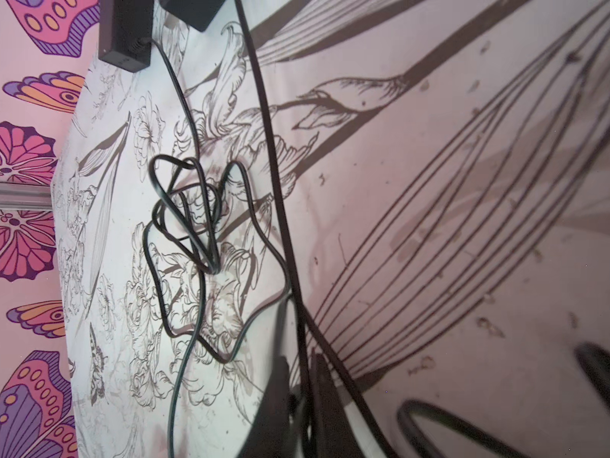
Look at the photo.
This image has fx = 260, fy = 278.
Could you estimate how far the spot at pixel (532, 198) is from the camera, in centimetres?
6.5cm

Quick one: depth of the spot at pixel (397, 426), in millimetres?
87mm

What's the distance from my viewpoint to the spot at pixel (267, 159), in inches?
4.7in

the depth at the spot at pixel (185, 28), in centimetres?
16.3cm

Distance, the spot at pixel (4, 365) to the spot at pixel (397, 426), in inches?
22.4in

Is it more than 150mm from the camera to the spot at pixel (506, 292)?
No

